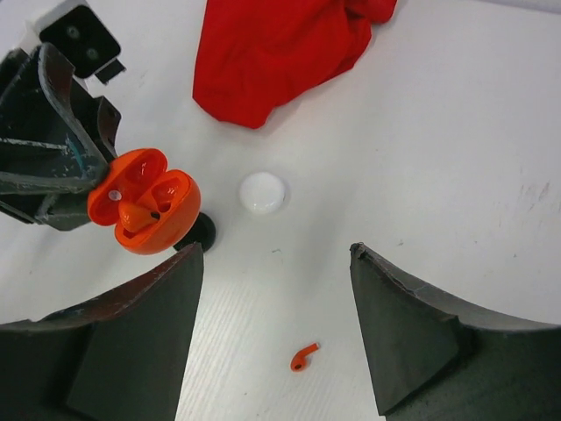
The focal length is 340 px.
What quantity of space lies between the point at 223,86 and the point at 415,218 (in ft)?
0.862

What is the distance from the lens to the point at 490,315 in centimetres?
7.4

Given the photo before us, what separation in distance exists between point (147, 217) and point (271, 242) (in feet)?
0.665

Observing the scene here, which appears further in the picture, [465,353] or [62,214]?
[62,214]

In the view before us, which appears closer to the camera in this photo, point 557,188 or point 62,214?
point 62,214

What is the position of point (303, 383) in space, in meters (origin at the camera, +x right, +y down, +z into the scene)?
(0.021, 0.157, 0.310)

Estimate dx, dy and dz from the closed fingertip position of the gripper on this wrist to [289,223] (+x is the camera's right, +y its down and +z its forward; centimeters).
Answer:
(1.2, -0.5, 21.3)

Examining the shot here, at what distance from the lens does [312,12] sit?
0.365 m

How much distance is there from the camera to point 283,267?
1.141 ft

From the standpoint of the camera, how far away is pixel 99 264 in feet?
1.232

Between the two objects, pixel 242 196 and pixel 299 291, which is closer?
pixel 299 291

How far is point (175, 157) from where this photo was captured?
40.9cm

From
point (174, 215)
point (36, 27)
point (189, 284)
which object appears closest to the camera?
point (189, 284)

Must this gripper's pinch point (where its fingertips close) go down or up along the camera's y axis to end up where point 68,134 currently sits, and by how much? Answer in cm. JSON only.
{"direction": "up", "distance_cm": 5.8}

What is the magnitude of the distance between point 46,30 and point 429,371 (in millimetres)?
292

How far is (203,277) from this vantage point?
0.355 metres

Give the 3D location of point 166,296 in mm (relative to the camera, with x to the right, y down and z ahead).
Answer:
(-33, 25, 100)

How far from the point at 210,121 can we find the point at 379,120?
0.661 feet

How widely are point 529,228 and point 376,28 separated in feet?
0.972

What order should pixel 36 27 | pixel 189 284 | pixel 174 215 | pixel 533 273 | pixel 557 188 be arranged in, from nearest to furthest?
pixel 189 284, pixel 174 215, pixel 36 27, pixel 533 273, pixel 557 188

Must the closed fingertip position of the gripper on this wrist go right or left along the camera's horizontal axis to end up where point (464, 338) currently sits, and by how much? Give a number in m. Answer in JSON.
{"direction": "right", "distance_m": 0.034}

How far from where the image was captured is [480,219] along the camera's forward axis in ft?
1.107

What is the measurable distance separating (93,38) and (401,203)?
1.006 ft

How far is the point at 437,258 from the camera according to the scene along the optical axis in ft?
1.085

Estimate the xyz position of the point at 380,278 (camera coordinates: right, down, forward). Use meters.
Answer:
(0.031, 0.021, 0.105)

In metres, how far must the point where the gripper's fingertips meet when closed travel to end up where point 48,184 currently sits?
0.116

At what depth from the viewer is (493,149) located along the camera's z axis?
14.17 inches
